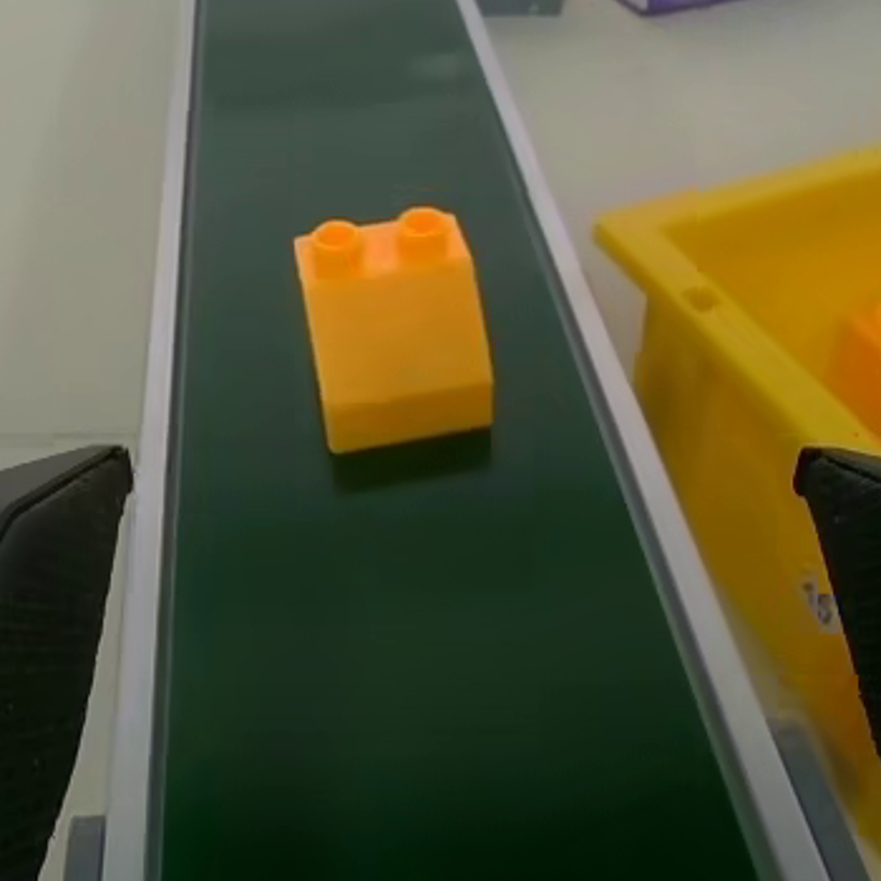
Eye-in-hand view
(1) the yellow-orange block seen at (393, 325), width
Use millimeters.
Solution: ~30 mm
